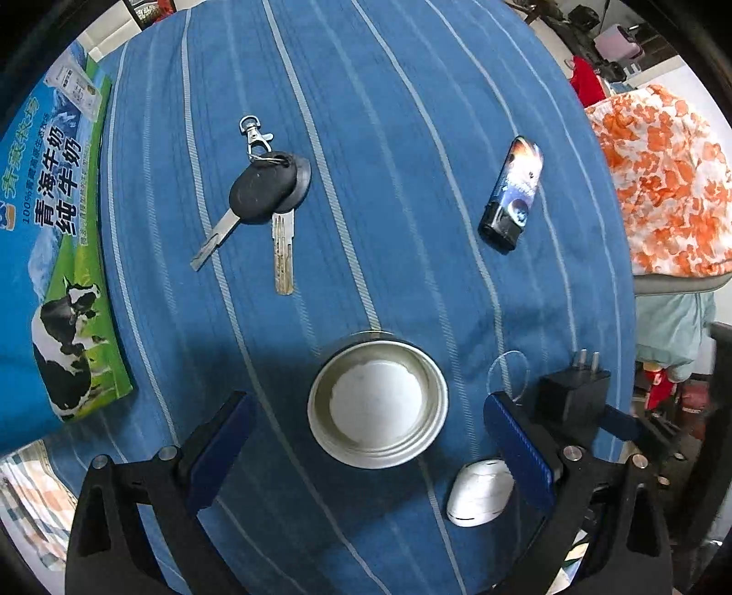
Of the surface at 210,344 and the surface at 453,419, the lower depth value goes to the surface at 210,344.
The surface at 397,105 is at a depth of 13.2 centimetres.
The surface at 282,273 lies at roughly 13.1 centimetres from the camera.
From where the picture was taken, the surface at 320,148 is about 12.8 centimetres away.
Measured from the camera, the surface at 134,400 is 12.1 centimetres away.
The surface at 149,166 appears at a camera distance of 11.2 centimetres.
